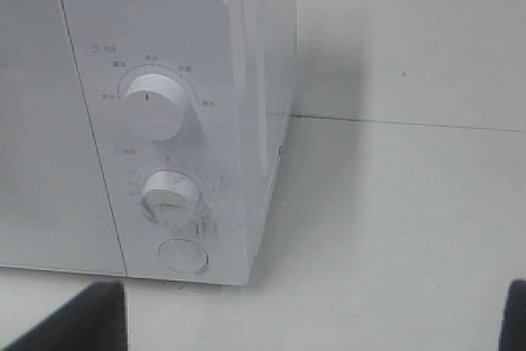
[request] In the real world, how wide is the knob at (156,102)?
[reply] roughly 0.035 m
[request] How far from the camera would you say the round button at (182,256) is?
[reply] roughly 0.472 m
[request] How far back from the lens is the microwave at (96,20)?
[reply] roughly 0.357 m
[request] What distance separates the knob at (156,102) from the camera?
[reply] roughly 0.368 m
